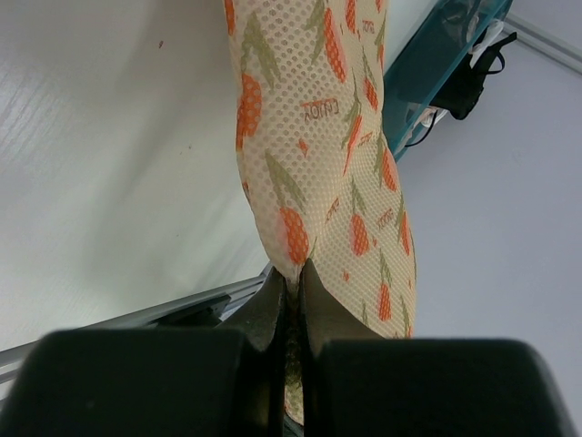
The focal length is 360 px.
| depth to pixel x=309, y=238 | 5 in |
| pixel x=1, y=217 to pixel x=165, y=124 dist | 4 in |
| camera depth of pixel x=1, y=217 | 6 in |
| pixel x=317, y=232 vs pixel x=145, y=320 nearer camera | Pixel x=317, y=232 |
